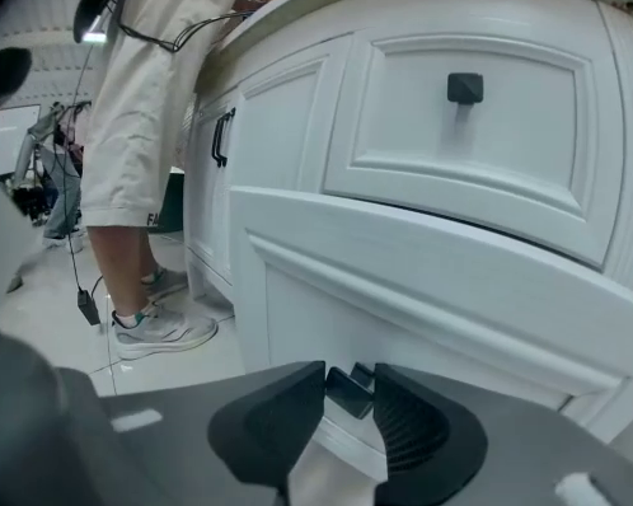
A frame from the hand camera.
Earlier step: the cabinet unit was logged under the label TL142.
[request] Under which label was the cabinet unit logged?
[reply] The cabinet unit was logged under the label TL142.
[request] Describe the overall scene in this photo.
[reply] A dark gripper is in front of white cabinetry, with its jaws around a dark knob on a panel that stands out from the cabinet. To the left, a person in light-coloured shorts and sneakers stands on a pale tiled floor. More people and equipment can be seen in the background.
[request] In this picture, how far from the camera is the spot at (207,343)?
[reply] Close to 481 mm.
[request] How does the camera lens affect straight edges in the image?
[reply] They look curved, as with a wide-angle lens.
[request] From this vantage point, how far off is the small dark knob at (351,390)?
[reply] Around 98 mm.
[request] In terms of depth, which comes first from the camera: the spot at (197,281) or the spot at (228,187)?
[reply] I'd say the spot at (228,187).
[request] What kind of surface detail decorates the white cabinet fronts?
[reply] They have raised, moulded borders framing recessed panels.
